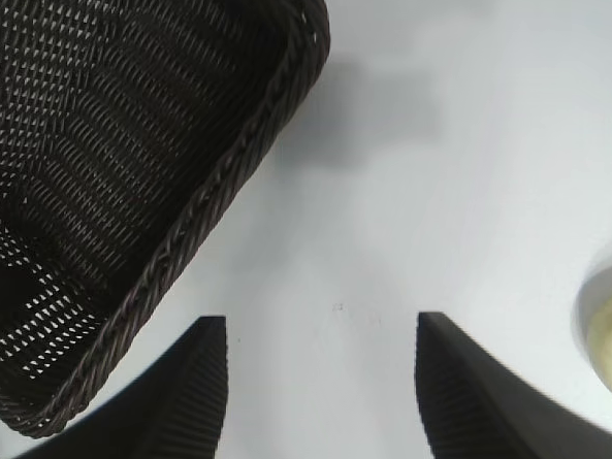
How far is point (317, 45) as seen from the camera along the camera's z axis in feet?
0.68

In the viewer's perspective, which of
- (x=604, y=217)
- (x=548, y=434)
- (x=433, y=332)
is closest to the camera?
(x=548, y=434)

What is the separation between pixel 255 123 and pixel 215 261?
15.4 centimetres

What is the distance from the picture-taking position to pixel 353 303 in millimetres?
332

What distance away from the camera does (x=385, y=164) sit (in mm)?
314

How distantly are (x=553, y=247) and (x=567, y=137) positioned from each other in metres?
0.06

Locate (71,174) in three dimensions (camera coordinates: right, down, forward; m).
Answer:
(-0.160, -0.038, 0.373)

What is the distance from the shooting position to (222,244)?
13.90 inches

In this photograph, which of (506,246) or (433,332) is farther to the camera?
(506,246)

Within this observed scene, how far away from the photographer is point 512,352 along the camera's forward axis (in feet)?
1.03

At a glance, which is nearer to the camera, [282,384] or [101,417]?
[101,417]

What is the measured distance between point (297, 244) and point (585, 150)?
169 mm

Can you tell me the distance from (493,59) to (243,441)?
28.5cm

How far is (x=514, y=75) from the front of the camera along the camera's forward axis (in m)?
0.29

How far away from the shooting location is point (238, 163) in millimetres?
224

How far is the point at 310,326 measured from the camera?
342 mm

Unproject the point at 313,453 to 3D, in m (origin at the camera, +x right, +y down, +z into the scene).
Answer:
(0.005, 0.144, 0.353)

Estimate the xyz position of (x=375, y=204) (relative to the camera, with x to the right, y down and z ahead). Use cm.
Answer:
(4.1, -1.5, 31.9)

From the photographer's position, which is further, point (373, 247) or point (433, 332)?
point (373, 247)

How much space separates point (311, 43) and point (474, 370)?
150 mm

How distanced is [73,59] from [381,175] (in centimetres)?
20.1

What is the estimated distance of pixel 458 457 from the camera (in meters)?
0.10

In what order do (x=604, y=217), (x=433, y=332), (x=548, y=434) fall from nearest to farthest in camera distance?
(x=548, y=434), (x=433, y=332), (x=604, y=217)
